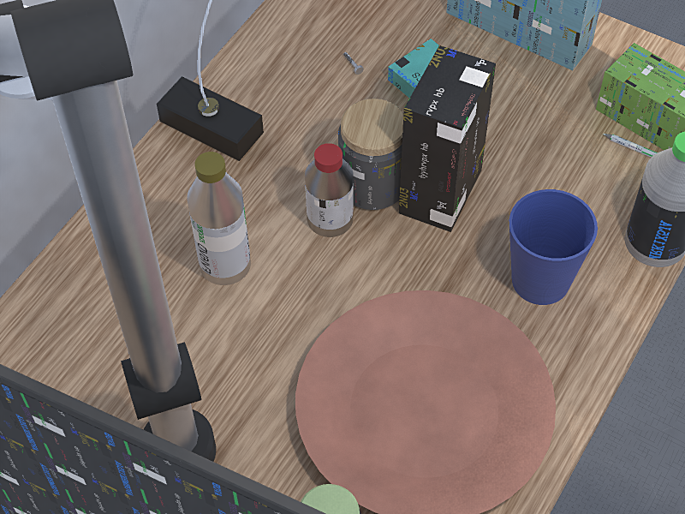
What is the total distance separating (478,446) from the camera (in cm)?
127.4

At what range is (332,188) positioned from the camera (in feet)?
4.445

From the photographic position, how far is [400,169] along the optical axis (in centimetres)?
139.7

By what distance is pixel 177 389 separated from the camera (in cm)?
112.7

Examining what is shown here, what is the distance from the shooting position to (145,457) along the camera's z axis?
2.509ft

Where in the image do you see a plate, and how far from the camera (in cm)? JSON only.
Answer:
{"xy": [425, 404], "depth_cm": 130.1}

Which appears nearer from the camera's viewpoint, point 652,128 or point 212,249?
point 212,249

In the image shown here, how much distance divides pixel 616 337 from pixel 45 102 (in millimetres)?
736

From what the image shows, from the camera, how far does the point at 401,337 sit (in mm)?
1342

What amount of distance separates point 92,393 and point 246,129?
0.359m

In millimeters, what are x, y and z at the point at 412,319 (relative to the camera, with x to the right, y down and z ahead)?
(74, 67, 1348)

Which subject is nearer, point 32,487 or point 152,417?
point 32,487

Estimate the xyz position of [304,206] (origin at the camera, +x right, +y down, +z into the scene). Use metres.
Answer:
(-0.044, -0.057, 1.448)

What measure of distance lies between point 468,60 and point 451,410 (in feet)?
1.200

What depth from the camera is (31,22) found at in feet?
2.431

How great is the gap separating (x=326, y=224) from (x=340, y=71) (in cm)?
25.2

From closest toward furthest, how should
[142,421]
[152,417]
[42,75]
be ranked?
[42,75], [152,417], [142,421]

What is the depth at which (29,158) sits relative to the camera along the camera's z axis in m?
1.564
